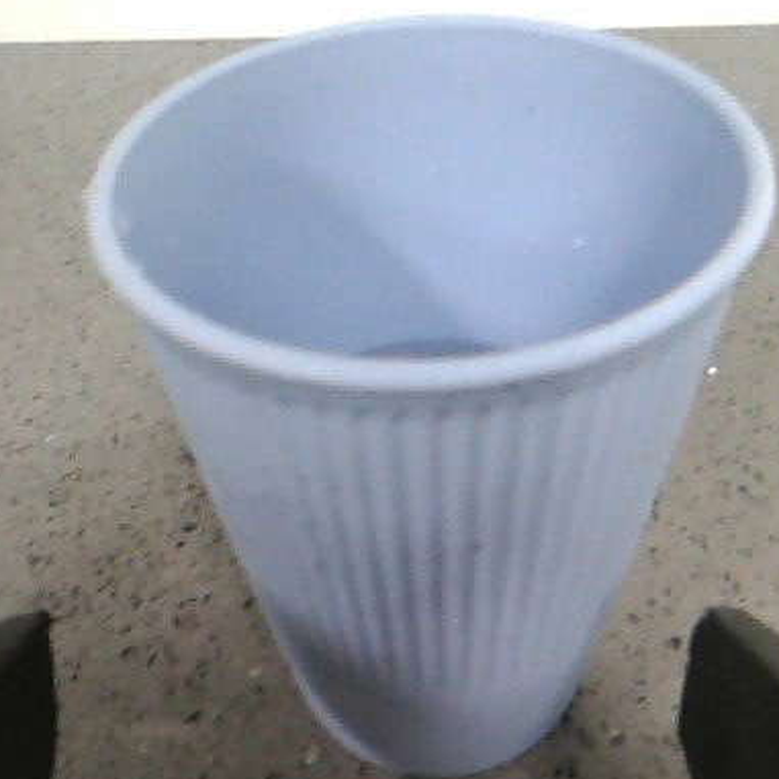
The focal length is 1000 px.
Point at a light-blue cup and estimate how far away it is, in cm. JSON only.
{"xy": [428, 258], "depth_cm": 17.2}
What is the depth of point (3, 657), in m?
0.097
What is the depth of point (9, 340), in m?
0.280
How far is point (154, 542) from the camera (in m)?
0.223
